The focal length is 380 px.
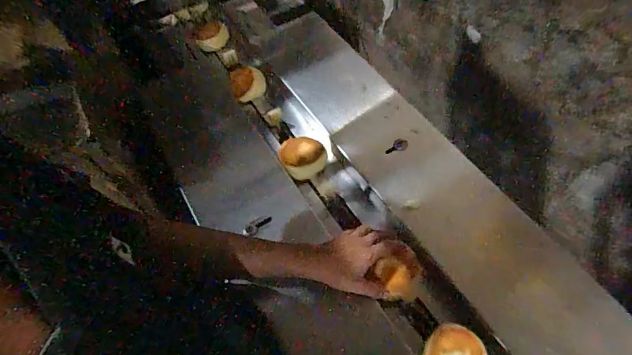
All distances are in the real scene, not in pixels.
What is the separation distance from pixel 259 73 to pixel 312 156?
0.872ft

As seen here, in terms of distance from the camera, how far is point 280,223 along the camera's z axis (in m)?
0.602

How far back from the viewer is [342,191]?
0.673m

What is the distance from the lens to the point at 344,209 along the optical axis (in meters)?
0.666

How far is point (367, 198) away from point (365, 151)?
83mm

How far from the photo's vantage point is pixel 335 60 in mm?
803

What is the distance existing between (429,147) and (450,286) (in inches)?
9.30

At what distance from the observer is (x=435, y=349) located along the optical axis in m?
0.500

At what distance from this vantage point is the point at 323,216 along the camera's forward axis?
63.9 cm

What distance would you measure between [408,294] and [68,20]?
63.8cm

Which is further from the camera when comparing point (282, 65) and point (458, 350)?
point (282, 65)

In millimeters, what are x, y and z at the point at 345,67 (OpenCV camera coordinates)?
(61, -230, 794)

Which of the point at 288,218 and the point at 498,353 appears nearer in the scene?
the point at 498,353

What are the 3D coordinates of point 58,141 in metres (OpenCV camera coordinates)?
(-0.359, -0.050, 0.529)

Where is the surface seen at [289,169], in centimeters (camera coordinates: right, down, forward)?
(-4.7, -1.4, 67.4)

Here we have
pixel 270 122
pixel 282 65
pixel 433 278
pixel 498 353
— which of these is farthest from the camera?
pixel 282 65

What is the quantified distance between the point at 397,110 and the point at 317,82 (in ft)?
0.639

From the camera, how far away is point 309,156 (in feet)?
2.218

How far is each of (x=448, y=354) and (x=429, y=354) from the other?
0.023 meters

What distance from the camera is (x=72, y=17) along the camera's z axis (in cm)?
56.5

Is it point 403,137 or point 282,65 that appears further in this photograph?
point 282,65

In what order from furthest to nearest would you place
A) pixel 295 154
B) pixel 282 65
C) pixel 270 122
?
pixel 282 65
pixel 270 122
pixel 295 154

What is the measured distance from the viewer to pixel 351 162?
0.673 metres
